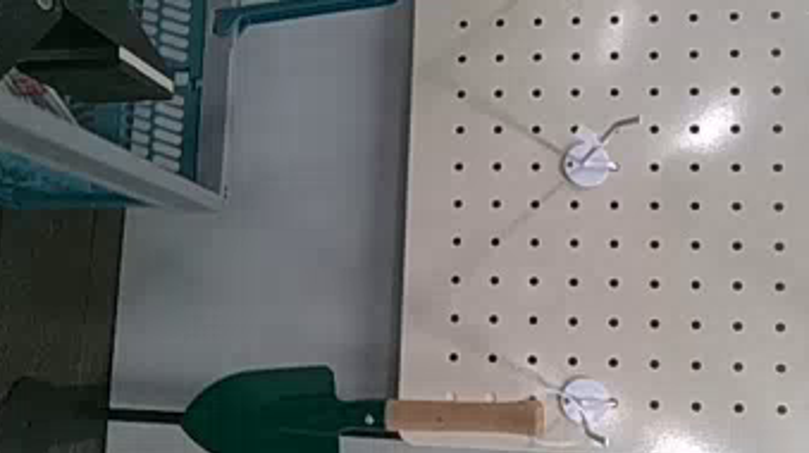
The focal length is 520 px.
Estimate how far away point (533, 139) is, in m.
0.39
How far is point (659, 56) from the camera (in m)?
0.39
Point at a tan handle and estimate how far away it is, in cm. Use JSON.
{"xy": [516, 418], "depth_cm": 28.3}
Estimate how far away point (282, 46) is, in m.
0.45
